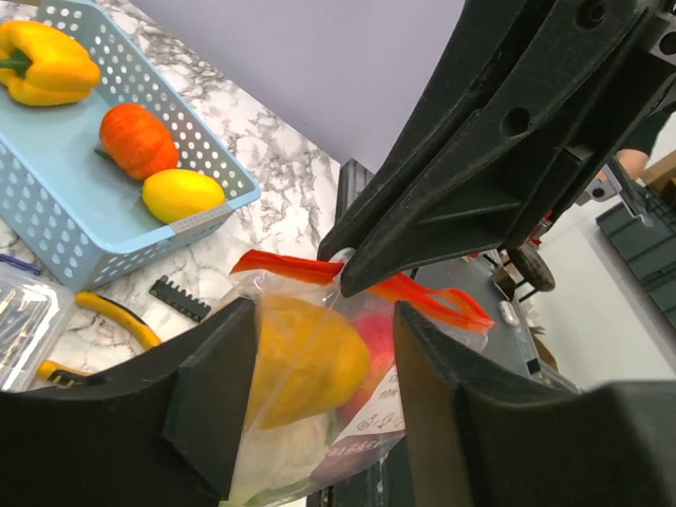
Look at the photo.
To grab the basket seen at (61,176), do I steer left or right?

left

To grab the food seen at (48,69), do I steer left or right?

left

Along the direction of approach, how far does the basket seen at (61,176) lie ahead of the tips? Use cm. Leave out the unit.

23.7

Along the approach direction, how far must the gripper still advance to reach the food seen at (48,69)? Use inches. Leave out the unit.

12.3

